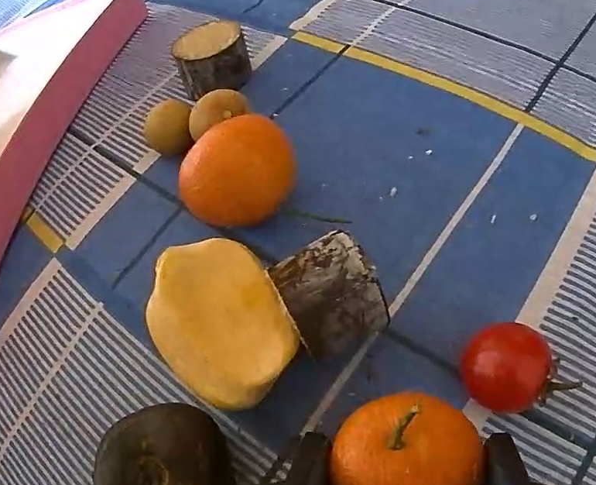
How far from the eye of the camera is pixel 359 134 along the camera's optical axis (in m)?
0.19

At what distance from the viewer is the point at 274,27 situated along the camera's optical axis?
24.6 cm

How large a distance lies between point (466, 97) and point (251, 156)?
100 millimetres

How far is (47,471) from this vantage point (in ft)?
0.47

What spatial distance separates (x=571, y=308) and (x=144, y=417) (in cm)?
13.7

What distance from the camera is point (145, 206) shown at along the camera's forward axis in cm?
19.5

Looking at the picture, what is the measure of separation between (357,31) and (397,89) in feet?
0.17

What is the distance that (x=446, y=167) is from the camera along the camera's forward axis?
174 millimetres

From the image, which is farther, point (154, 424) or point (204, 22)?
point (204, 22)

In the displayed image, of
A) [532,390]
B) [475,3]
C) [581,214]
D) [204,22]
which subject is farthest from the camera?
[204,22]

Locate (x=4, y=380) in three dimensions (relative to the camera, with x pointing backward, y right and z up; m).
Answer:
(-0.166, -0.126, -0.049)

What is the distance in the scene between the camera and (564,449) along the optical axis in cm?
11.1

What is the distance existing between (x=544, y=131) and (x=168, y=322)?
15.8cm

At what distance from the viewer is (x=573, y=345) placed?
127 mm

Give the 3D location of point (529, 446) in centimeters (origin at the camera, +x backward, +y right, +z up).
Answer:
(-11.5, 6.5, -5.8)

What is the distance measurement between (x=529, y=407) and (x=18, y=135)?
23.9 centimetres

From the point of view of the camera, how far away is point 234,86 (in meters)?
0.22

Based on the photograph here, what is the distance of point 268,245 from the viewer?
0.17 metres

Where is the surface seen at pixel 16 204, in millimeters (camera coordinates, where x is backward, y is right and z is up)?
(-204, -139, 24)

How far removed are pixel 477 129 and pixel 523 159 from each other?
23mm

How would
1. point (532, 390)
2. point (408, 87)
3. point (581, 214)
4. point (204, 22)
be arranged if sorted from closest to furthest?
point (532, 390) < point (581, 214) < point (408, 87) < point (204, 22)

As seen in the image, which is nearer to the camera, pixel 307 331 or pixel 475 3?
pixel 307 331
